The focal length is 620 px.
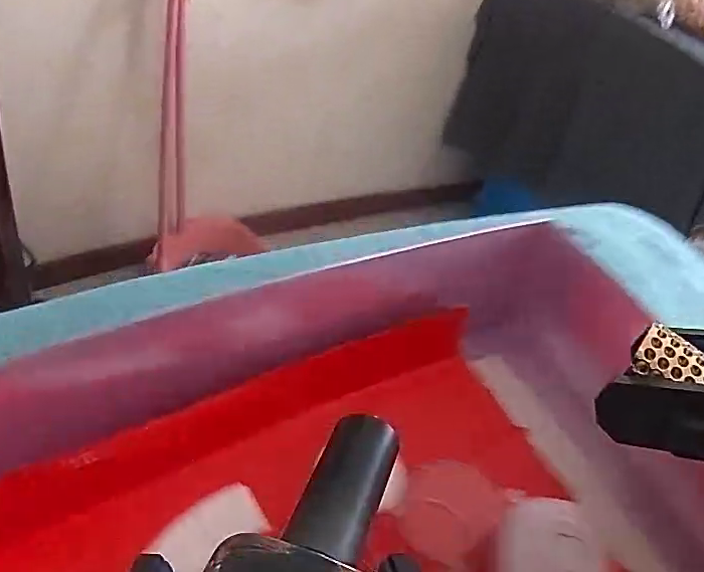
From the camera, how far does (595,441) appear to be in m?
0.269

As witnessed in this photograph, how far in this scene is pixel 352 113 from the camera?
55.44 inches

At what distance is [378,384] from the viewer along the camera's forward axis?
10.07 inches

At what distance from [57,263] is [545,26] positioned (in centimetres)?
117.7

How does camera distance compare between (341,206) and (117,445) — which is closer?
(117,445)

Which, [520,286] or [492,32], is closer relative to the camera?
[520,286]

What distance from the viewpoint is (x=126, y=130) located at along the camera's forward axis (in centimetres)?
113.2

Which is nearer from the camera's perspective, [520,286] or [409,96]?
[520,286]

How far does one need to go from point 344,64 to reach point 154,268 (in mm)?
599

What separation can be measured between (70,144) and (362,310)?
3.438 ft

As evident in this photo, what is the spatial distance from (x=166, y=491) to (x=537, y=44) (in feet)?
4.406

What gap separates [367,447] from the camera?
13.9 cm

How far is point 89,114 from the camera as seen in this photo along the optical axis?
107.0cm

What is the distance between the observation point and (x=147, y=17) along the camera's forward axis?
101.0cm

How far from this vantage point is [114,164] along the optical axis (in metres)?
1.166

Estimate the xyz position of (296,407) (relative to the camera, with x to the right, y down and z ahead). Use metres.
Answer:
(-0.021, 0.046, 0.232)

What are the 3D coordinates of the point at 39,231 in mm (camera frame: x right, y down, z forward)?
(-636, -135, 1172)
